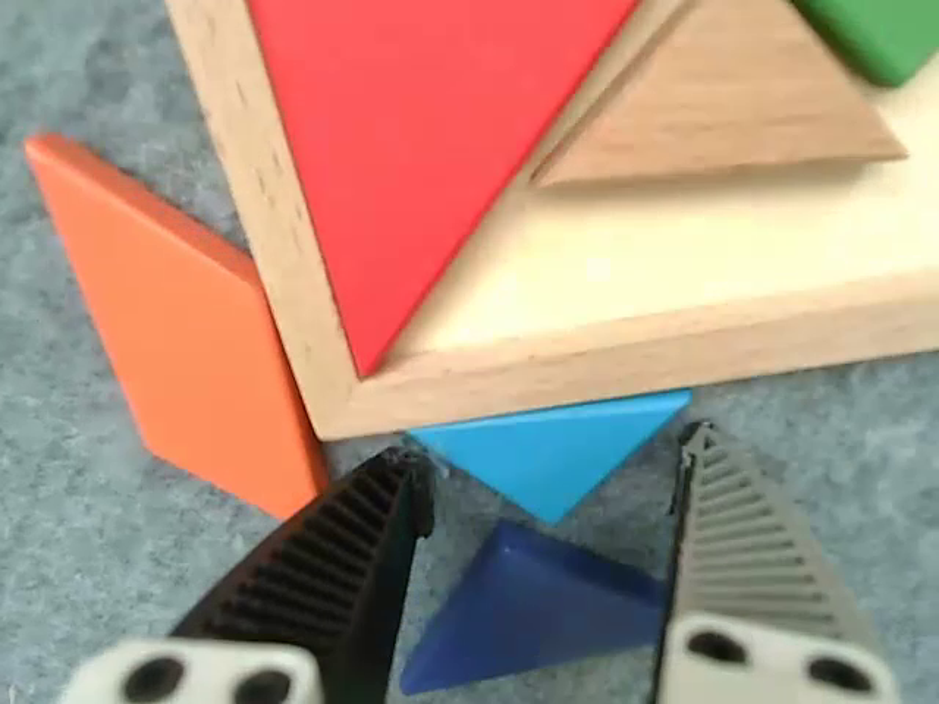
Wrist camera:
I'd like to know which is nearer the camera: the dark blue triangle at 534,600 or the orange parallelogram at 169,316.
The orange parallelogram.

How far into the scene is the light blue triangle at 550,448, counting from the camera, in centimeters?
Looks like 11.0 cm.

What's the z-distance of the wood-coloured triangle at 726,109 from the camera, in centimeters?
Roughly 8.5 cm.

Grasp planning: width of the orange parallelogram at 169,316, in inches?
Looks like 1.0 in.

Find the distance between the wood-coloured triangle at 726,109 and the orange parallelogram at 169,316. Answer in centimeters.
Around 8.1 cm.

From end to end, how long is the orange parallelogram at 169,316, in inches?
Roughly 2.2 in.

